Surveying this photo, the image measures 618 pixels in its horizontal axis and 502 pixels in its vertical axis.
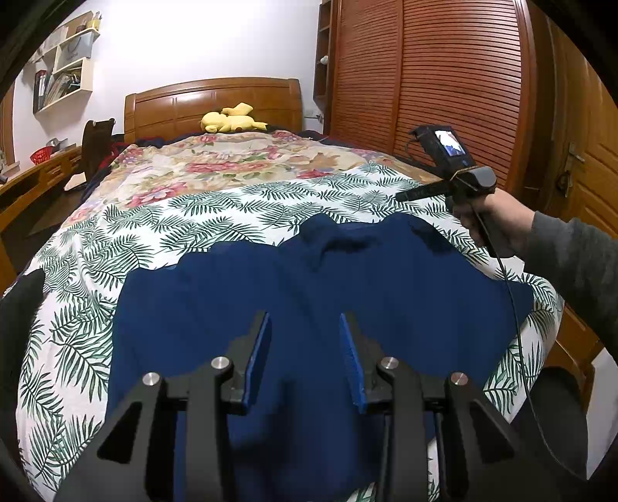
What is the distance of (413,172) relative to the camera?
0.733 metres

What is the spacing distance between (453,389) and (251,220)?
1.520ft

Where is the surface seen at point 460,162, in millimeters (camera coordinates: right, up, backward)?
(217, 133, -264)

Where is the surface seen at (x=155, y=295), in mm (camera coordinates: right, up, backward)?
(-180, -46, -238)

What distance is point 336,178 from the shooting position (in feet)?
2.381

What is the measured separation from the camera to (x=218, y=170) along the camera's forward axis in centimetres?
83.5

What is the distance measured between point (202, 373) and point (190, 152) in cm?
143.5

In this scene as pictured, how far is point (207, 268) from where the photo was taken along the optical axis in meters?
0.303

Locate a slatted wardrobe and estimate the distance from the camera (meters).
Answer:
[444, 77], 0.668 meters

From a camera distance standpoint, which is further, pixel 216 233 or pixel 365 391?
pixel 216 233

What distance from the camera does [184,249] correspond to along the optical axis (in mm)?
376

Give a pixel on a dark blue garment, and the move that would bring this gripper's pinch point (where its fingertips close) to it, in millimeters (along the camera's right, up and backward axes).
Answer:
[309,277], offset (5, 9, -164)

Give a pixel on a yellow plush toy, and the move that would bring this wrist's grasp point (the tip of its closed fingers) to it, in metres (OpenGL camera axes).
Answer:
(231,119), offset (-0.533, 1.013, -1.297)

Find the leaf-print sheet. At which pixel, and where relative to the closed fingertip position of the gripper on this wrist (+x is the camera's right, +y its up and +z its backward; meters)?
[194,207], offset (-0.270, 0.153, -0.389)

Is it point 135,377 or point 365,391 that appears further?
point 135,377

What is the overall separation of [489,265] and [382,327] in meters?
0.304

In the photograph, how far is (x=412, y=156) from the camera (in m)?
1.007

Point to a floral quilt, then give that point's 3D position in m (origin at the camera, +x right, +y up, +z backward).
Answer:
[216,161], at (-0.423, 0.444, -0.992)

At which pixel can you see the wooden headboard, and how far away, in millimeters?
(212, 100), 1421 millimeters

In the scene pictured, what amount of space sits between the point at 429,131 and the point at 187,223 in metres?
0.477

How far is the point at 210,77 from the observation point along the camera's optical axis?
4.491 feet

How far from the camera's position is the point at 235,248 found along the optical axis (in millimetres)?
350
